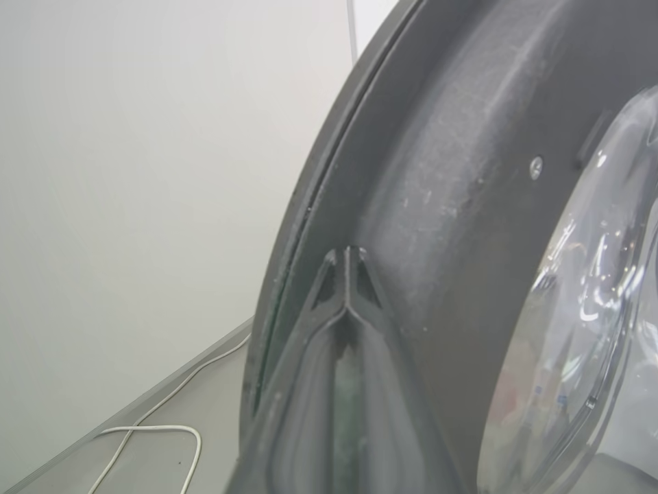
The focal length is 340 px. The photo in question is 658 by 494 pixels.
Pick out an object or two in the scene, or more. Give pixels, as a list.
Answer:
- white cable (162,427)
- pale wall (88,171)

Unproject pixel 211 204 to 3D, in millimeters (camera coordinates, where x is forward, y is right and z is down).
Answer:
(739, -251, -92)

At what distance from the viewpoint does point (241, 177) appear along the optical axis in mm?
782

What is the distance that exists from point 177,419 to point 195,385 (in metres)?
0.09

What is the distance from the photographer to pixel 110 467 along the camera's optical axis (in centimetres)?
70.4

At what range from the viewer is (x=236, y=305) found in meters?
0.88

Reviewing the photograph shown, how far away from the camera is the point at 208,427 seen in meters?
0.78

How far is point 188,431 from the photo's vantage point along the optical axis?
773 millimetres

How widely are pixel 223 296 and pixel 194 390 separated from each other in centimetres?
26.7

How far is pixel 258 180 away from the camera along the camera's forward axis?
2.707 feet

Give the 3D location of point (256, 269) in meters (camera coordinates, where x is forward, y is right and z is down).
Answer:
(0.888, -0.187, 0.059)

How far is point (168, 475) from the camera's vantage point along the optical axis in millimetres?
690

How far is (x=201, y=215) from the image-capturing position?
727mm
